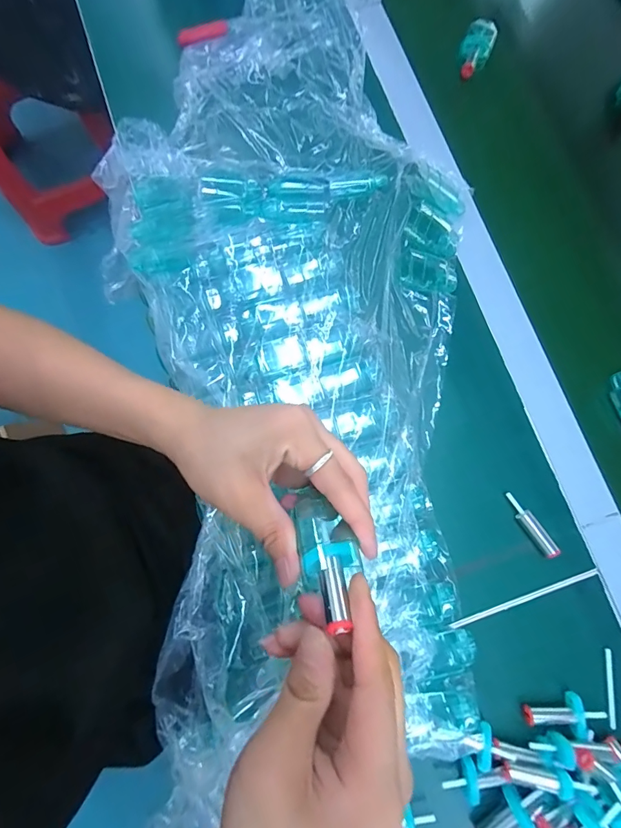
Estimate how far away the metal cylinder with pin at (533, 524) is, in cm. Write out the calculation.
Edges: (505, 493), (555, 558)
Actual span ~ 7.3 cm
Apparent span = sqrt((555 - 505)**2 + (558 - 493)**2) = 82 px
Focal length ~ 410 px
Depth = focal length * actual span / apparent span = 410 * 7.3 / 82 = 36.5 cm
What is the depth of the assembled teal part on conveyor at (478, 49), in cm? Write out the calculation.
Edges: (487, 19), (462, 80)
Actual span ~ 7.7 cm
Apparent span = sqrt((487 - 462)**2 + (80 - 19)**2) = 66 px
Depth = focal length * actual span / apparent span = 410 * 7.7 / 66 = 47.8 cm
